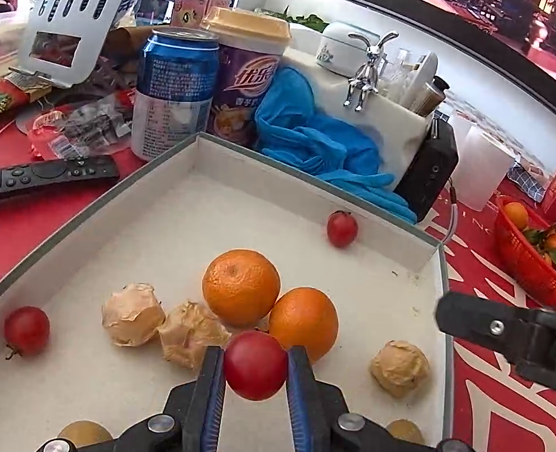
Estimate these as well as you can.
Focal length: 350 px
Need to know the nearer one: the spot at column 287, row 231 or the spot at column 259, row 123. spot at column 287, row 231
The spot at column 477, row 25 closer than the spot at column 199, row 21? nope
Which has more distance from the camera: the spot at column 17, row 282 or the spot at column 504, row 31? spot at column 504, row 31
From this vantage point, how far off is the spot at column 326, row 149 (centimetres)? Just the number. 28.4
